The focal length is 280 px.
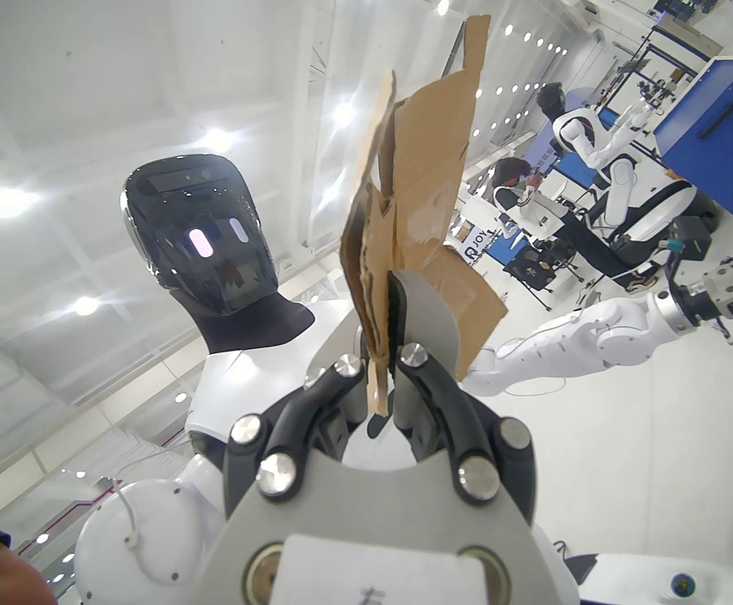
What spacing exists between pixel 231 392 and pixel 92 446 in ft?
21.16

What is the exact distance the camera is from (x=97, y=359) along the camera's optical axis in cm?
457.2

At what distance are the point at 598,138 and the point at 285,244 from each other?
207.39 inches

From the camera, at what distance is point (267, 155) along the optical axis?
14.602ft

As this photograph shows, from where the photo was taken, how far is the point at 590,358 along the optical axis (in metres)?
0.48

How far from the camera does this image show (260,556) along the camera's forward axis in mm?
46

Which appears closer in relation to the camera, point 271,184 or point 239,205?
point 239,205

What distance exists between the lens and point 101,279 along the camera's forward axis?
3976 millimetres

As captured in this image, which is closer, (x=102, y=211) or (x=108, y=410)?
(x=102, y=211)

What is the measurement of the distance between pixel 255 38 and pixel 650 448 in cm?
528.2

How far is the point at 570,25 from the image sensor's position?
5.74m

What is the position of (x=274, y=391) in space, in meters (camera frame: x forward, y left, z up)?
(0.308, 0.114, -0.117)

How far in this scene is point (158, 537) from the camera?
0.23m

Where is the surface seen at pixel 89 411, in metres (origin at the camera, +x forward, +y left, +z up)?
(4.444, 5.114, -2.192)

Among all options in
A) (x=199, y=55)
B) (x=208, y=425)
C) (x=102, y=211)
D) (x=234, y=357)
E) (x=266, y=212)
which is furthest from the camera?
(x=266, y=212)

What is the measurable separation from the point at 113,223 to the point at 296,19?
376.3 cm

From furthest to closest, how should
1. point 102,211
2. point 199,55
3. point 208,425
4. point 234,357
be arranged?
point 102,211 → point 199,55 → point 234,357 → point 208,425

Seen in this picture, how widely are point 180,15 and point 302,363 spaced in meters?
4.42

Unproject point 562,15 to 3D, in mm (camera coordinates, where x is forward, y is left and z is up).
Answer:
(5569, -4009, 5890)

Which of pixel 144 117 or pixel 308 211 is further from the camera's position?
pixel 308 211

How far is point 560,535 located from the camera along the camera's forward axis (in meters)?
1.27

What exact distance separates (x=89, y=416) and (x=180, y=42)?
19.627 ft

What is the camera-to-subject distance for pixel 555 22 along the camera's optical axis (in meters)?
5.69
